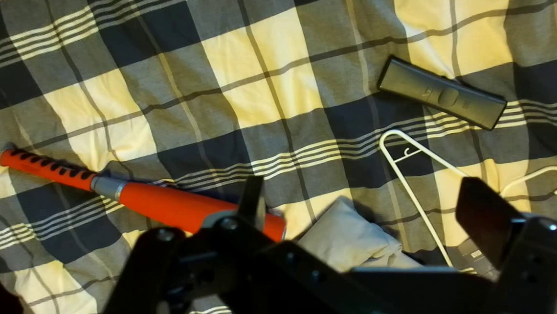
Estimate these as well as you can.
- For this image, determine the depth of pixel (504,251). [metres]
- It's roughly 0.125 meters from the lens.
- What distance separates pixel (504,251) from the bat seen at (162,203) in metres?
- Close to 0.591 meters.
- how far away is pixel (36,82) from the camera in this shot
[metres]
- 0.622 meters.
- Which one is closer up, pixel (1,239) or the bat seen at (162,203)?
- That would be the bat seen at (162,203).
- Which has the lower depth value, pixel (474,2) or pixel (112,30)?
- Pixel (474,2) is closer to the camera.
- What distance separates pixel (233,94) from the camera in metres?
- About 0.588 meters from the camera.
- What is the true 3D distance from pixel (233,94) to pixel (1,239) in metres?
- Just about 0.575 meters.
